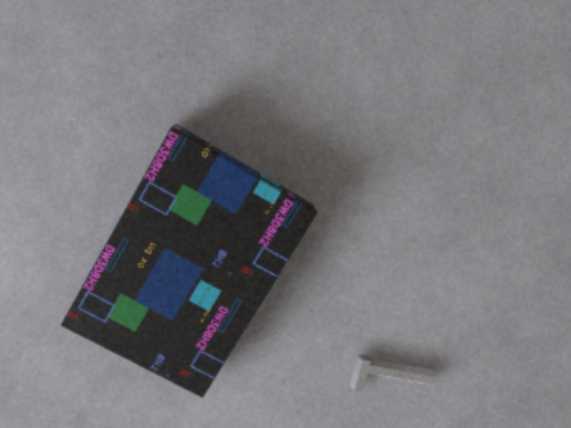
(1) How far back from the lens is the spot at pixel (71, 118) in m? Leave out the unit.
Solution: 0.271
(2) Depth of the box at pixel (189, 262) from the viewer in m? Leave out the unit.
Solution: 0.265
(3) At what distance from the camera does the hex key at pixel (388, 370) appear in m? Leave out the unit.
Solution: 0.296
(4) What is the distance between the camera and the spot at pixel (464, 187) in m? Leave out the unit.
Solution: 0.288
(5) Judge whether the spot at pixel (236, 185) lies more than 0.1 metres away from the camera. (Y/N)
Solution: Y
(6) Given the spot at pixel (403, 407) and the spot at pixel (95, 31), return the one closer to the camera.
Solution: spot at pixel (95, 31)
(7) So how far away from us is the spot at pixel (202, 332) in this picture in m? Leave out the unit.
Solution: 0.271
(8) i need the depth for the spot at pixel (432, 142)
(in m) Leave out the unit.
Solution: 0.283
